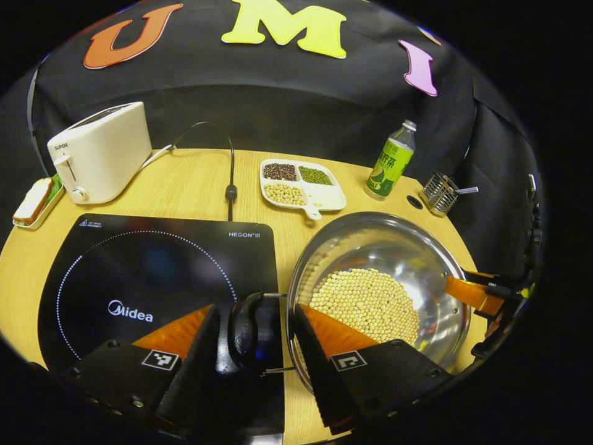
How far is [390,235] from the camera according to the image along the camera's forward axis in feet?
0.777

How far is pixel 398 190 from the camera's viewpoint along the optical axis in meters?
0.479

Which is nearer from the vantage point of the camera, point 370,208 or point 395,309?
point 395,309

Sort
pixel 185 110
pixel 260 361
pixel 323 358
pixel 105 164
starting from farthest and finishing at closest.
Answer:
pixel 185 110, pixel 105 164, pixel 260 361, pixel 323 358

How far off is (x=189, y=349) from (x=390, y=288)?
0.786 ft

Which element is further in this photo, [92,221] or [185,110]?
[185,110]

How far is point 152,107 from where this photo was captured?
13.01 inches

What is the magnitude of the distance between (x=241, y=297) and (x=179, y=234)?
0.100m

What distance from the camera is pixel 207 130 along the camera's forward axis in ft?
1.460

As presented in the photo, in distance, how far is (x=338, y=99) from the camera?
1.542ft

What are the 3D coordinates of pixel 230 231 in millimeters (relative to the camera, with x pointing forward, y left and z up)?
(201, 69, -11)

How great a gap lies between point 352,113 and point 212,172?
463mm

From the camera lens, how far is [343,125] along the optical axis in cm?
53.7

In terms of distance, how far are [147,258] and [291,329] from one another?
14.9cm

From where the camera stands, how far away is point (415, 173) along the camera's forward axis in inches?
23.66

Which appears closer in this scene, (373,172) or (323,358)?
(323,358)

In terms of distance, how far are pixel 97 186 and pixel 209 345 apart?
12.23 inches

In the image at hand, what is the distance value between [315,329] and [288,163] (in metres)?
0.370

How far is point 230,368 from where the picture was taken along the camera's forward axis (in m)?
0.105

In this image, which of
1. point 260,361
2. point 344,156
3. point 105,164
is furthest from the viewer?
point 344,156

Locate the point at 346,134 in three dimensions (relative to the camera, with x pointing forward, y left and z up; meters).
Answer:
(0.558, -0.169, 0.312)

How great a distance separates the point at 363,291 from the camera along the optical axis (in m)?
0.217

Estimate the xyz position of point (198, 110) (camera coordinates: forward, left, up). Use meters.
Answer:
(0.394, 0.240, 0.341)
